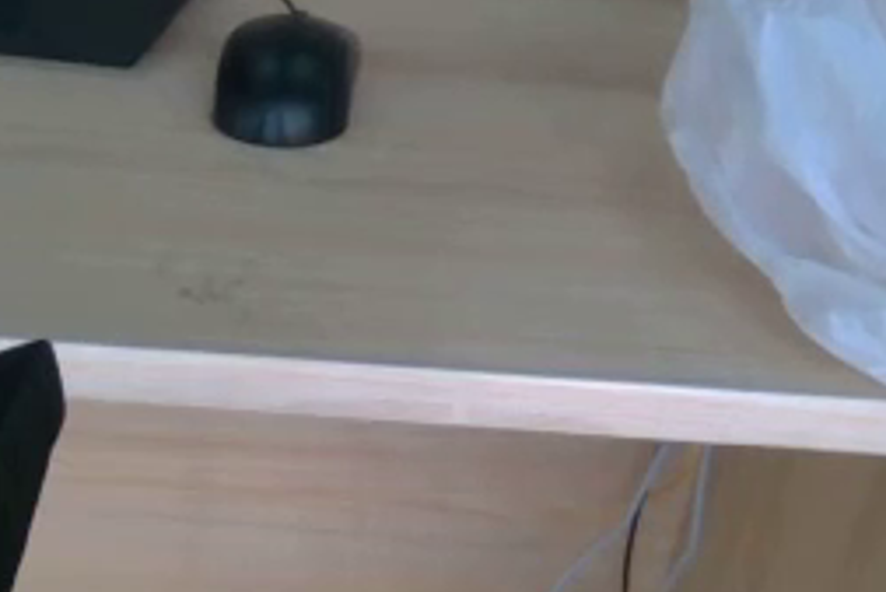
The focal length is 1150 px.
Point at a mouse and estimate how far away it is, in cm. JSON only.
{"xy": [288, 71], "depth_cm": 41.7}
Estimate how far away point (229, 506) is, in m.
0.96
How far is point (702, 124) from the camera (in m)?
0.36
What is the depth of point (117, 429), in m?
0.92
